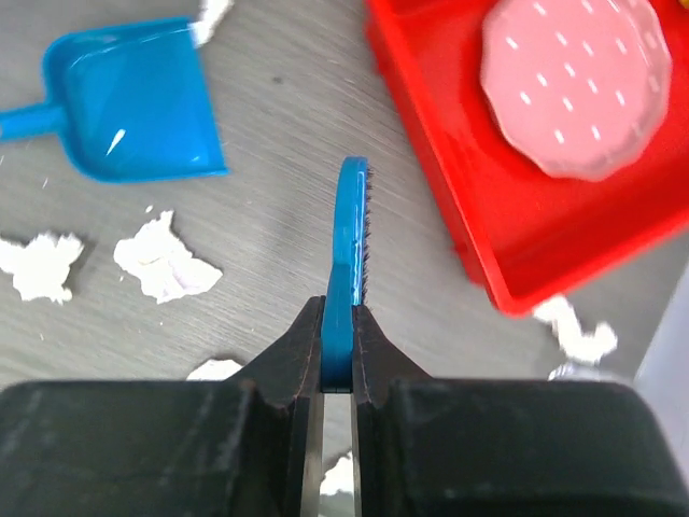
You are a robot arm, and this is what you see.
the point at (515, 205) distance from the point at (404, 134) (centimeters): 12.9
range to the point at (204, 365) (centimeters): 35.6
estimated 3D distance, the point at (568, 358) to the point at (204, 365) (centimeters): 36.0
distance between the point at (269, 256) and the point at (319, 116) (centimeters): 13.1
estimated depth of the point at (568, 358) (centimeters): 43.3
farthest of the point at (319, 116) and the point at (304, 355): point at (319, 116)
